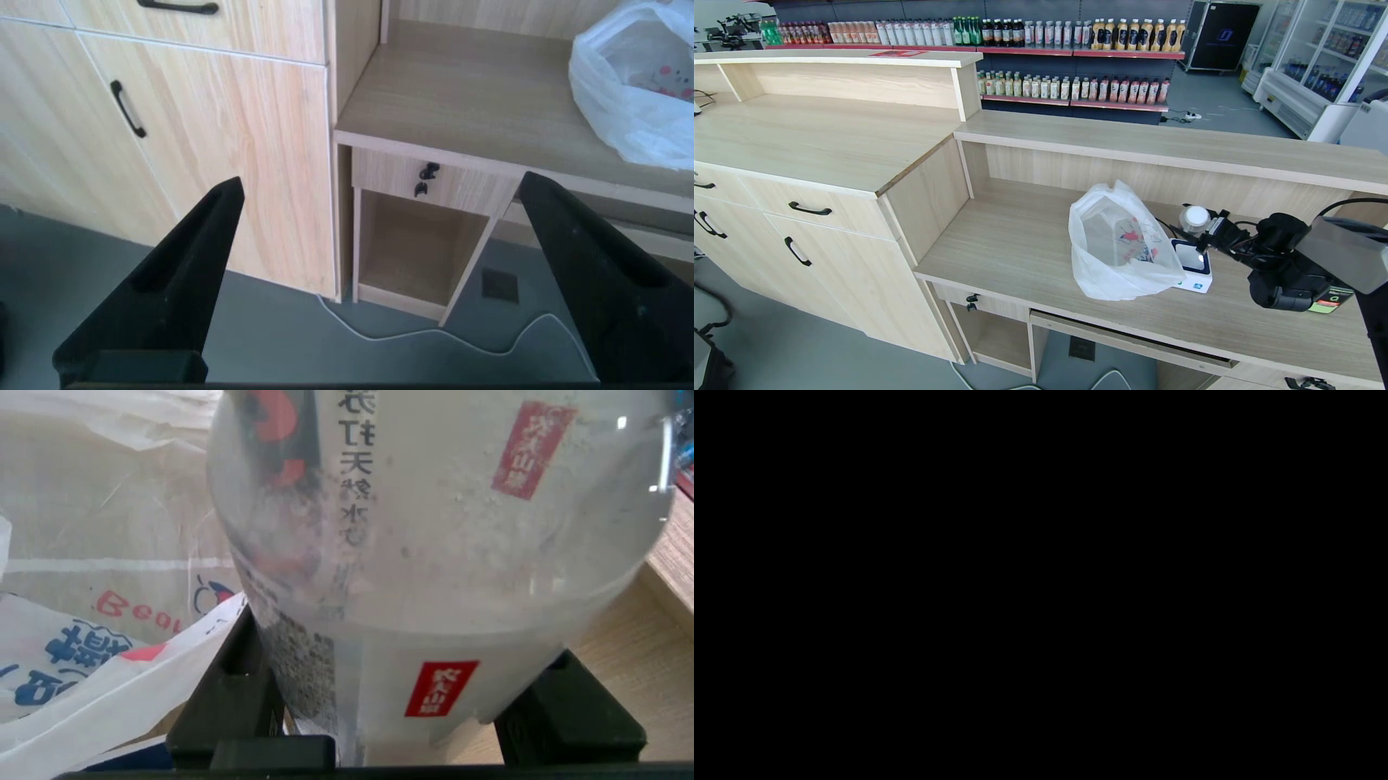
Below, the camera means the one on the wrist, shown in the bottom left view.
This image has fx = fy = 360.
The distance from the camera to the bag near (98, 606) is 8.7 in.
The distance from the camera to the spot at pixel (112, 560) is 9.4 in.
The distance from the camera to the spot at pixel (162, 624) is 9.5 in.
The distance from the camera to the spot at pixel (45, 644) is 7.3 in.
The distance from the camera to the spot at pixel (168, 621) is 9.7 in.
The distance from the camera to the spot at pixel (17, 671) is 6.8 in.
